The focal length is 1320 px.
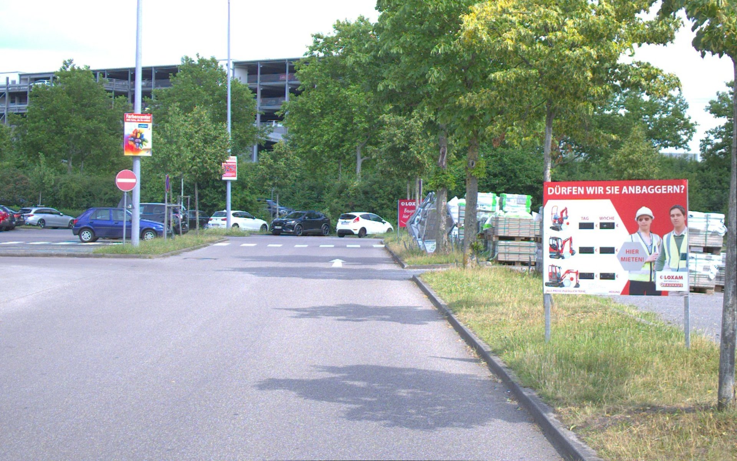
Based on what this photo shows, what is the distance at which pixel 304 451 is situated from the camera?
8.20 m

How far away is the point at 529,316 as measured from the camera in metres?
16.0

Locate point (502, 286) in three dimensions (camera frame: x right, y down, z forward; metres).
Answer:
(2.22, 0.99, 21.43)

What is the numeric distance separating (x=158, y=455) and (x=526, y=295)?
12.1 metres

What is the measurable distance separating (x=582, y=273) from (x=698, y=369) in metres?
1.59

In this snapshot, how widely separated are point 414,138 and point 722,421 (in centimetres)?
3777

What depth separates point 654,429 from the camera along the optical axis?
8.03 m

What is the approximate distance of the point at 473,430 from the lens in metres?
9.05

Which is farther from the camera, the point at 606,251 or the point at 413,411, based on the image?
the point at 606,251

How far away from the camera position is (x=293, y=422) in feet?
30.4

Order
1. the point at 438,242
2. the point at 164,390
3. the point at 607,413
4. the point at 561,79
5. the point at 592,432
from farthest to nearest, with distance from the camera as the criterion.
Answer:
the point at 438,242
the point at 561,79
the point at 164,390
the point at 607,413
the point at 592,432

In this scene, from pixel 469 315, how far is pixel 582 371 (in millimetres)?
6626

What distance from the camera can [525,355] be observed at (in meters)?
12.0

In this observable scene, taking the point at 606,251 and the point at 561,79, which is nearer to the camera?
the point at 606,251

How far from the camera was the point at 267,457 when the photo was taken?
801 cm

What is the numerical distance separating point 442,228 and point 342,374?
22908 millimetres

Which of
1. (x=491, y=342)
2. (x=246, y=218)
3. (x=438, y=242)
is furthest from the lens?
(x=246, y=218)

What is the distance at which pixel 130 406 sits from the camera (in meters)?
9.89

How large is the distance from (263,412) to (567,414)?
2.25 meters

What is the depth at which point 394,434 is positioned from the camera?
877cm

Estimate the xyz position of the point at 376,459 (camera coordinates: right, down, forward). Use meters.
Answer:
(0.06, 1.41, 8.04)

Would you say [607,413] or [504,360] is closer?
[607,413]

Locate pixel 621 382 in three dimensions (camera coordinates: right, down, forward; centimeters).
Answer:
(196, 119, 1011)
